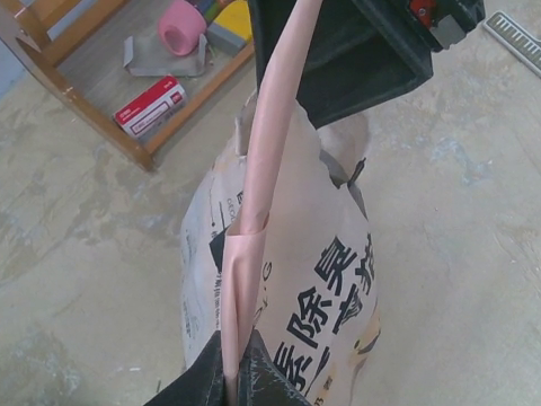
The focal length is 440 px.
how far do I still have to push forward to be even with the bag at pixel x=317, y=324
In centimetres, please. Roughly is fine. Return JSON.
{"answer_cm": 3}

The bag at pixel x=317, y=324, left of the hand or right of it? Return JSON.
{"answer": "right"}

